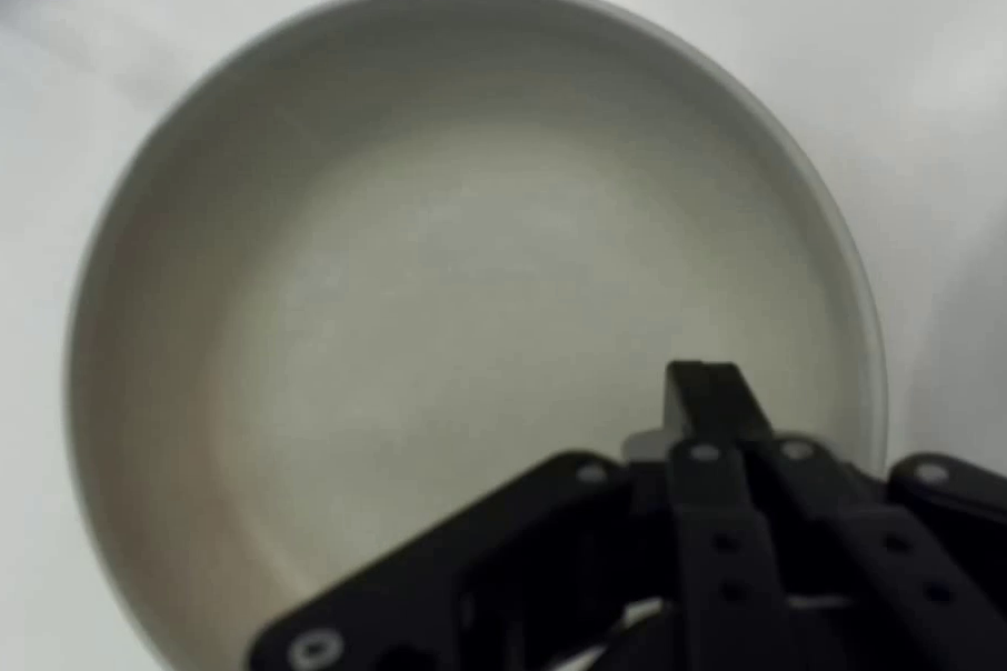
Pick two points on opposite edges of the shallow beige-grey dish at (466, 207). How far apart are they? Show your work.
Physical span ≈ 20.7 cm
Edges: (73, 446), (804, 157)
Span in the image = √((804 − 73)² + (446 − 157)²) = 786 px
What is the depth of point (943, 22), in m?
0.240
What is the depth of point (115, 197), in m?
0.214
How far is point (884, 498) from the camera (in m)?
0.121
